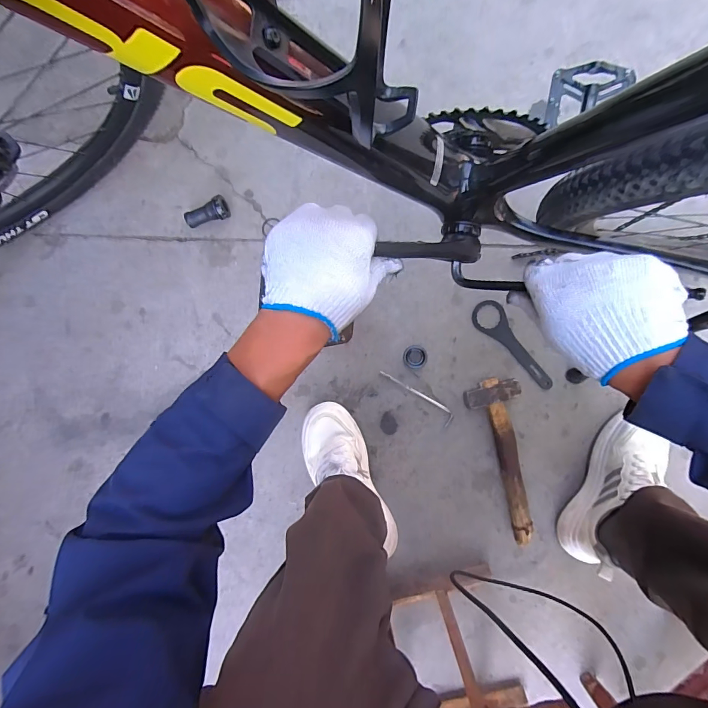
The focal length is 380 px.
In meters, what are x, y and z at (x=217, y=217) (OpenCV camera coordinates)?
(-0.245, -0.246, 0.687)

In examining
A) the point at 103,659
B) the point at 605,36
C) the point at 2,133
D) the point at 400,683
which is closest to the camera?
the point at 103,659

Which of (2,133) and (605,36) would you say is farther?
(605,36)

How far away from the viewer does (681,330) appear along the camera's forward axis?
0.286 m

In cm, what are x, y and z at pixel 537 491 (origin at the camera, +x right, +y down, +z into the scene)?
(33.7, 25.2, 70.2)

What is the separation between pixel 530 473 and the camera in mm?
704

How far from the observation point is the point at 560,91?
47.2cm

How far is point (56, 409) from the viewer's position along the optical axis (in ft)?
2.392

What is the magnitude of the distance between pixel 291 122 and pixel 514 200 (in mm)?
627

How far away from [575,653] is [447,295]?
69.0cm

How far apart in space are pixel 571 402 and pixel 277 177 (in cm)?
68.7

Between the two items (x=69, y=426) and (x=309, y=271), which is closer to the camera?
(x=309, y=271)

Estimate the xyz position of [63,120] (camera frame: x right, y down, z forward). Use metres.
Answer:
(-0.520, -0.418, 0.686)

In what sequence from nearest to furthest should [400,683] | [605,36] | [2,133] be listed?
[400,683] < [2,133] < [605,36]

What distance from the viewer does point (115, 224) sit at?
717 millimetres

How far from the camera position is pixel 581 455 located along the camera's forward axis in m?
0.704

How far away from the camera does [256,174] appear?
717 millimetres

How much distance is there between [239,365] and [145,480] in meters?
0.105

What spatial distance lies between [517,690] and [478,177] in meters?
0.856

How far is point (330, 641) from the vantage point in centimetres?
25.9

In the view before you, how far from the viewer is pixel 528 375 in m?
0.705

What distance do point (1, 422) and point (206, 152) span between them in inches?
26.00
